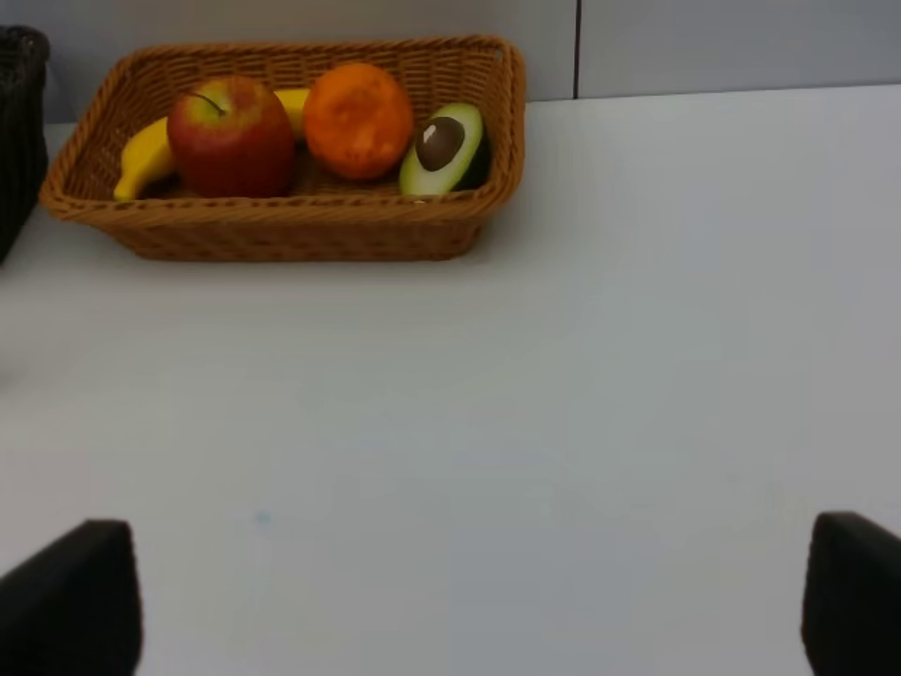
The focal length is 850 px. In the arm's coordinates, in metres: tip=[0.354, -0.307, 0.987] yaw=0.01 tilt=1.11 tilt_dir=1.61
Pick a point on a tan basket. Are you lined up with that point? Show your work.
Tan basket: at (280, 233)
Going straight down, the gripper lands: below the picture
Gap right in the picture ≈ -0.118 m
Gap up in the picture ≈ 0.338 m
Picture right, in the arm's axes = (cos(yaw), sin(yaw)) = (cos(0.01), sin(0.01)) = (1.000, 0.010)
Picture up, in the arm's axes = (-sin(yaw), cos(yaw)) = (-0.010, 1.000)
Move = gap right × picture right + gap up × picture up = -0.118 × (1.000, 0.010) + 0.338 × (-0.010, 1.000) = (-0.121, 0.337) m
Target = tip + move = (0.354, -0.307) + (-0.121, 0.337) = (0.233, 0.030) m
Distance to move = √((-0.121)² + 0.337²) = 0.358 m
Lined up (within 0.02 m)? 0.358 ≥ 0.02, so no
